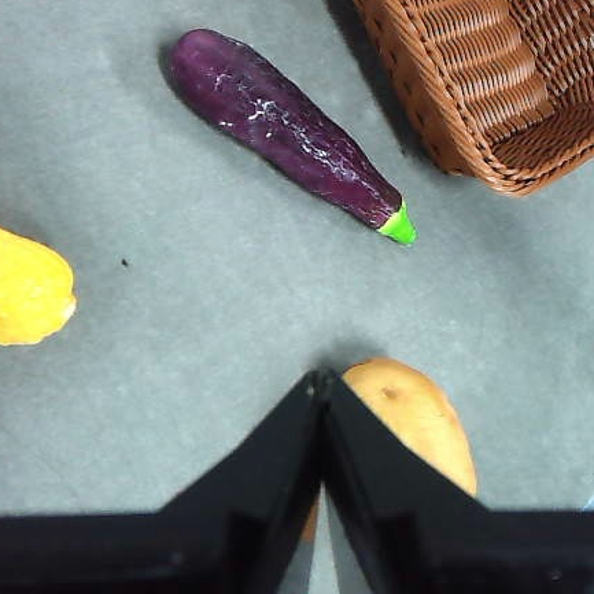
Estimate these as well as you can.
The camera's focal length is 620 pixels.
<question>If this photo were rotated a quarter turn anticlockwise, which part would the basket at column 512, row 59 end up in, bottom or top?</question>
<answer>top</answer>
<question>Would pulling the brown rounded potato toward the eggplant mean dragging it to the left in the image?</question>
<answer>yes</answer>
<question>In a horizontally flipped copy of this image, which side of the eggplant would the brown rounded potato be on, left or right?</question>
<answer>left</answer>
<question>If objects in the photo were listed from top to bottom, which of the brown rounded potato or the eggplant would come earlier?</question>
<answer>the eggplant</answer>
